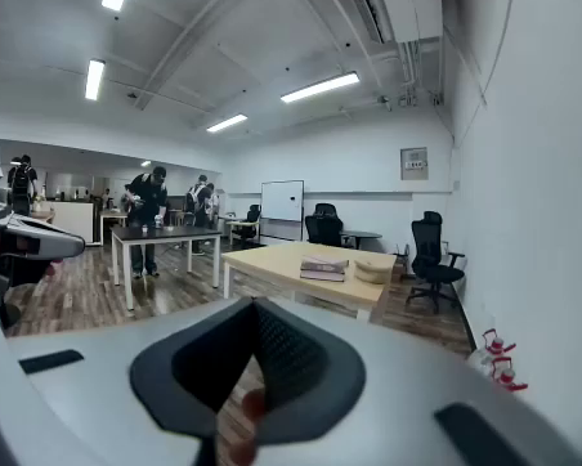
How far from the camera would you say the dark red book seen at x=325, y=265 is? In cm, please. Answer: 107.2 centimetres
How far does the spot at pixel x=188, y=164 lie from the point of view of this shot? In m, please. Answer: 4.598 metres
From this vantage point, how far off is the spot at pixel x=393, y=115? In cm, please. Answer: 305.4 centimetres
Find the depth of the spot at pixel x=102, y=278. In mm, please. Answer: 1892 millimetres
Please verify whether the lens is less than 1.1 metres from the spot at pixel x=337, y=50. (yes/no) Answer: no
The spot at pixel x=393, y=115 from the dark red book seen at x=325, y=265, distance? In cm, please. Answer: 348.3 centimetres
